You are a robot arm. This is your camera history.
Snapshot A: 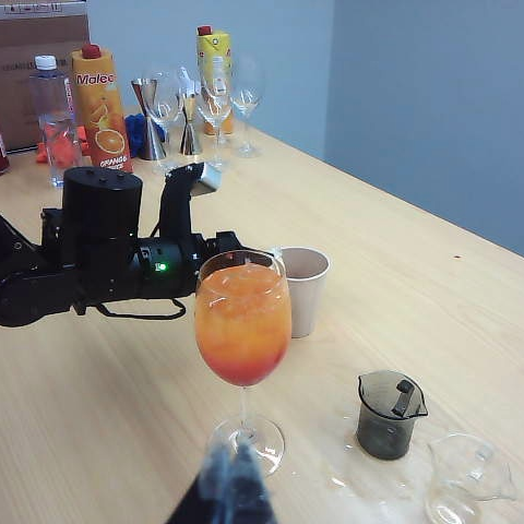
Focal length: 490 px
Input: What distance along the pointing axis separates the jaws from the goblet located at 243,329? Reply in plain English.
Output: Still 21.7 cm.
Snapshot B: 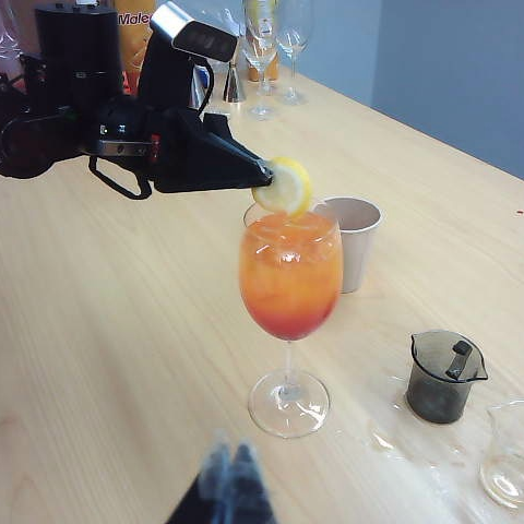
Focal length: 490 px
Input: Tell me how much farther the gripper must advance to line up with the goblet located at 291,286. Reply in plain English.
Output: Roughly 21.1 cm ahead of the tips.
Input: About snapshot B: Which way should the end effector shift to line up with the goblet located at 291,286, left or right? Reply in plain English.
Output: Right, I think.
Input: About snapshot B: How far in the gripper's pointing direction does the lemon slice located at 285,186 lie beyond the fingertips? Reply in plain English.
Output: 26.3 cm more.
